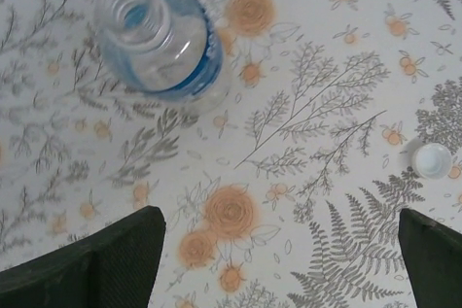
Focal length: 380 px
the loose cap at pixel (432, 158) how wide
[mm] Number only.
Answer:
33
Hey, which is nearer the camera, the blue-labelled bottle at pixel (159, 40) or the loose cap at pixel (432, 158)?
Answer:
blue-labelled bottle
